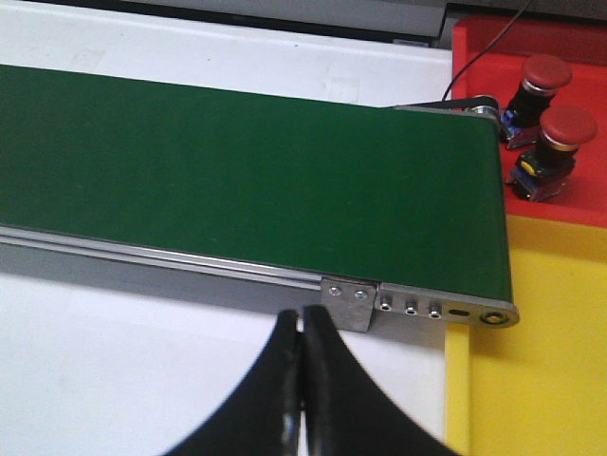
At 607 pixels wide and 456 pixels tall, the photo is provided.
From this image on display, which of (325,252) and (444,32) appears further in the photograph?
(444,32)

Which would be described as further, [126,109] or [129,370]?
[126,109]

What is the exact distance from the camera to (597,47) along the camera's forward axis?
1.570ft

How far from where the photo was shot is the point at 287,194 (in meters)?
0.312

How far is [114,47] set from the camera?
20.57 inches

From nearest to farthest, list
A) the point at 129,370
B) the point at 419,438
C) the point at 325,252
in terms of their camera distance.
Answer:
the point at 419,438, the point at 325,252, the point at 129,370

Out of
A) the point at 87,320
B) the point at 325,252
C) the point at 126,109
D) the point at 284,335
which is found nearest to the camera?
the point at 284,335

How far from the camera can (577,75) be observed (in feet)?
1.591

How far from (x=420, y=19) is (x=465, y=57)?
0.080 meters

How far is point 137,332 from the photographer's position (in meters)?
0.331

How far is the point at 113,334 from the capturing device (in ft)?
1.085

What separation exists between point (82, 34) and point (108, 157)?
0.288 m

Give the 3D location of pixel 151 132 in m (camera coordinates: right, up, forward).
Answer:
(-0.110, 0.062, 0.345)

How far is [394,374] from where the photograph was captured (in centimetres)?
31.2

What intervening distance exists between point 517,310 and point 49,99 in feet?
1.194

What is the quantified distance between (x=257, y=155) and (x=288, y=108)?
0.170ft

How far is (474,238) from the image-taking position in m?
0.290

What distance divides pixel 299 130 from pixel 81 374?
225 millimetres

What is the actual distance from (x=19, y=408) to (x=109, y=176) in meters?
0.160

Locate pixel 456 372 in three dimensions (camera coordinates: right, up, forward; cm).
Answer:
(9.5, -9.4, 28.5)

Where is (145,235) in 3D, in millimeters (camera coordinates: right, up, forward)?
(-97, -11, 294)

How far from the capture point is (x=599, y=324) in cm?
32.7

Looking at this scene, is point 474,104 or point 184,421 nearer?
point 184,421
